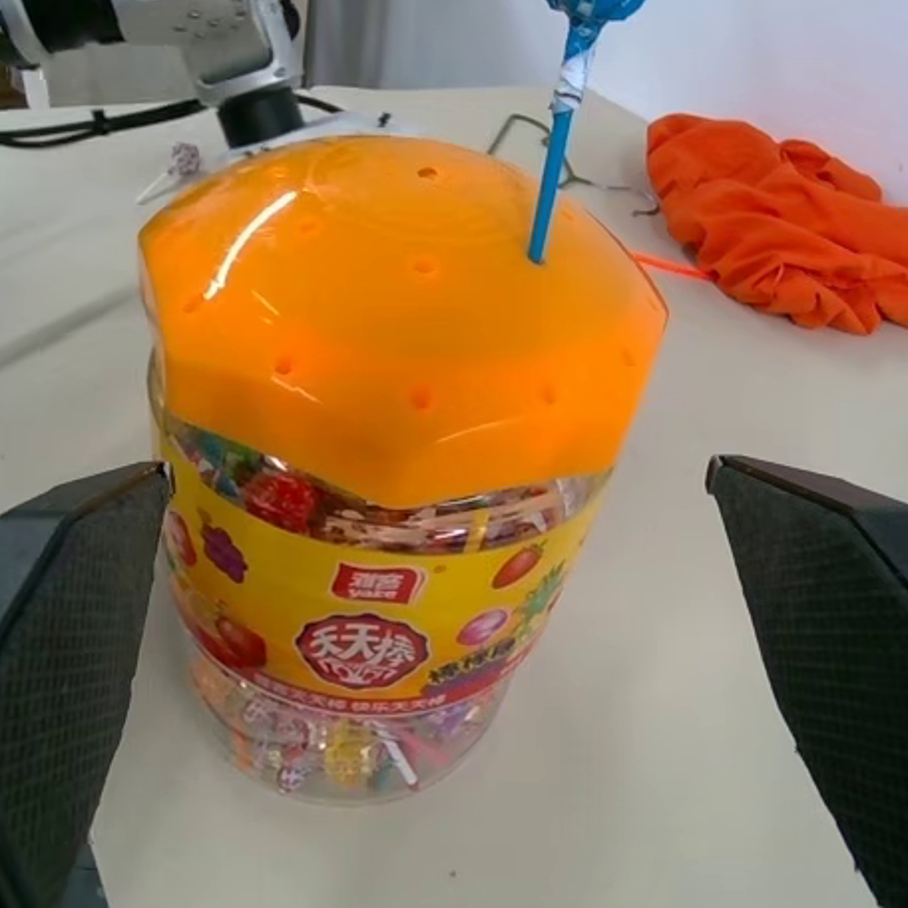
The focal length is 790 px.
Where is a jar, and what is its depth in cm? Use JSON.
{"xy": [385, 492], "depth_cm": 16.7}
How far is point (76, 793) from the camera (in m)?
0.072
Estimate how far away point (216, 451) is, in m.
0.184
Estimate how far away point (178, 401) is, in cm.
18.2
